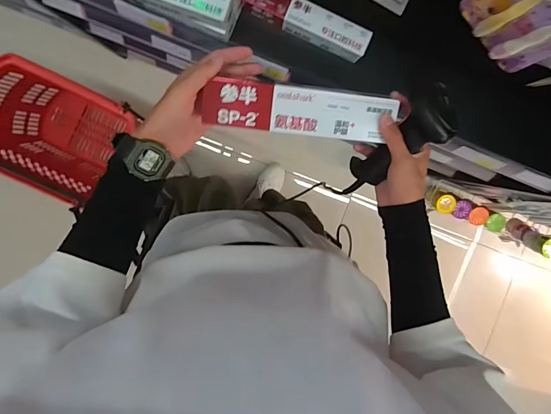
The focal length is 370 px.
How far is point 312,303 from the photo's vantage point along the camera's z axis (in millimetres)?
333

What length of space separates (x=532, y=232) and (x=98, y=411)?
1.42 metres

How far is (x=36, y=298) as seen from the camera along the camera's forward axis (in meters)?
0.39

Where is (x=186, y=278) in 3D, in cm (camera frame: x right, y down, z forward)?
(-9.6, 7.6, 43.1)

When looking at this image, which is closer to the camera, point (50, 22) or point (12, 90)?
point (12, 90)

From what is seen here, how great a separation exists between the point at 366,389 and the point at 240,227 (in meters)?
0.30

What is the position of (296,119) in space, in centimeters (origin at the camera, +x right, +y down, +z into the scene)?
(2.6, -10.4, 42.5)

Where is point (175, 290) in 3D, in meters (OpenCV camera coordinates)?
(-0.101, 0.083, 0.404)

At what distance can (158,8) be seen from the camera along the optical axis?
0.59 meters

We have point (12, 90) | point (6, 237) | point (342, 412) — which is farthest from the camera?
point (6, 237)

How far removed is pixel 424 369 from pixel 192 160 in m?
1.13

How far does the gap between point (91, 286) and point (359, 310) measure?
284mm

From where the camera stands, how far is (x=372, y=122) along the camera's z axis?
1.411 ft

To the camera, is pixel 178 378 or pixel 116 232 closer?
pixel 178 378

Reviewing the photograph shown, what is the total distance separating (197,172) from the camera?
1398 mm

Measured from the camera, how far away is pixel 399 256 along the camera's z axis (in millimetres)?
466

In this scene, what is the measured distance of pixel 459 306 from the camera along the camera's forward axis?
1707 mm

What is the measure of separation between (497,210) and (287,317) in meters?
1.16

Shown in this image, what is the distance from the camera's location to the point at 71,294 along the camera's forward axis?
15.20 inches

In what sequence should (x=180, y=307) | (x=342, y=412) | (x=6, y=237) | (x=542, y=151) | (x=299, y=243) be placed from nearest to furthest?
(x=342, y=412), (x=180, y=307), (x=299, y=243), (x=542, y=151), (x=6, y=237)

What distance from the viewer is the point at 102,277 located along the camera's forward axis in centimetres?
41.2

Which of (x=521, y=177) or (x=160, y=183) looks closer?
(x=160, y=183)

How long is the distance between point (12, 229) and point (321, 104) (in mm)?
1635
